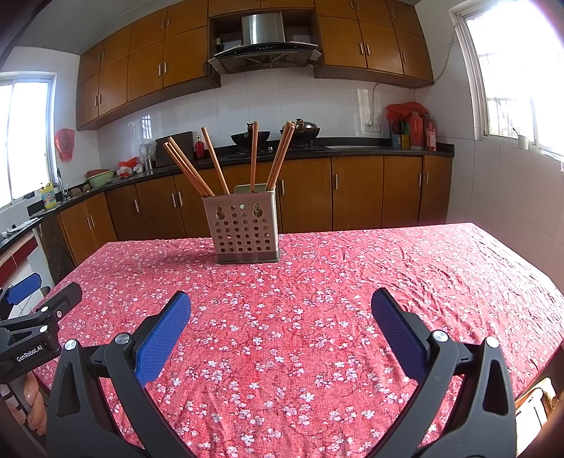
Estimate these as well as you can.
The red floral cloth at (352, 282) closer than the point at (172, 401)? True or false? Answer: false
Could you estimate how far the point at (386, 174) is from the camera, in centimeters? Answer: Around 143 centimeters.
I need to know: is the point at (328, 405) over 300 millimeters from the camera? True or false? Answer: false
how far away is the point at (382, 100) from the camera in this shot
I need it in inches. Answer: Close to 66 inches.
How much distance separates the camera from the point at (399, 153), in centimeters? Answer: 137 centimeters, roughly.
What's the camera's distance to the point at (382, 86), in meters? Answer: Its depth is about 1.63 meters.
